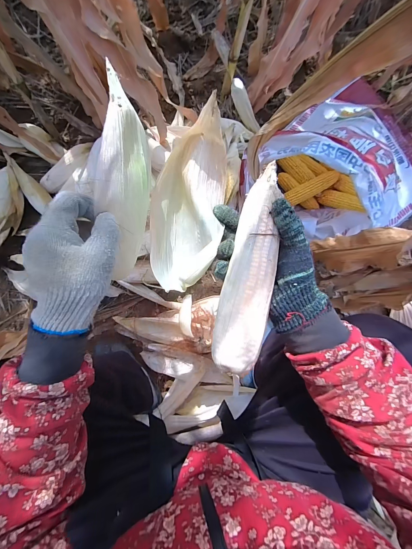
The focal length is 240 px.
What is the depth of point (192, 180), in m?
0.302
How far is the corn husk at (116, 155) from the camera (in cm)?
27.4
